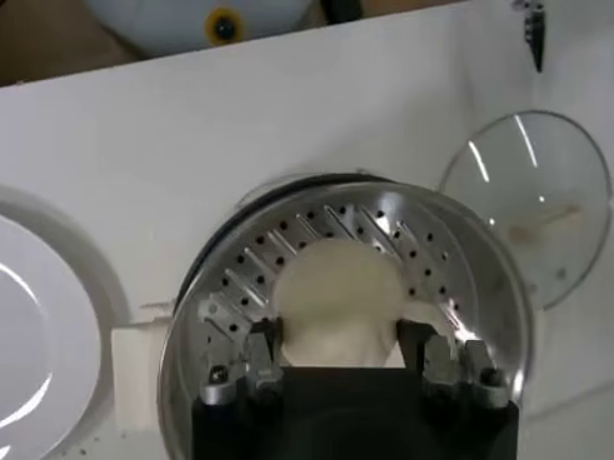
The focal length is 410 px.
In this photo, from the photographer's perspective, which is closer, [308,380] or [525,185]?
[308,380]

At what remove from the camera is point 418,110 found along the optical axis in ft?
1.65

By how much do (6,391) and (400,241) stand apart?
1.496 ft

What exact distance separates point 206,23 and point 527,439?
0.97 metres

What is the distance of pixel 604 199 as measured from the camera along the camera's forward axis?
582mm

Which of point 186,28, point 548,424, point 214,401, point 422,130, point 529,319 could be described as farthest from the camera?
point 186,28

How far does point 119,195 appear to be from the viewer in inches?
17.70

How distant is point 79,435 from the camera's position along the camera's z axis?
1.602ft

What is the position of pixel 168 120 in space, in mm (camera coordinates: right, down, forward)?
(-150, -118, 448)

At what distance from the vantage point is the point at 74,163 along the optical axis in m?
0.43

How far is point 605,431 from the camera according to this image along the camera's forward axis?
563mm

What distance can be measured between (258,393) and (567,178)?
1.907 feet

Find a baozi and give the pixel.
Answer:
(335, 300)

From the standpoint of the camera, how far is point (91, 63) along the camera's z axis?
1.04m

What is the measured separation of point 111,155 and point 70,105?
0.202 feet

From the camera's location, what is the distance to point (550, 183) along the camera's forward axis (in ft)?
1.83

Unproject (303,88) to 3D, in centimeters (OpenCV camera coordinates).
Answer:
(-0.4, -16.3, 47.2)

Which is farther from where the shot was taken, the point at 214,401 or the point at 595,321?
the point at 595,321
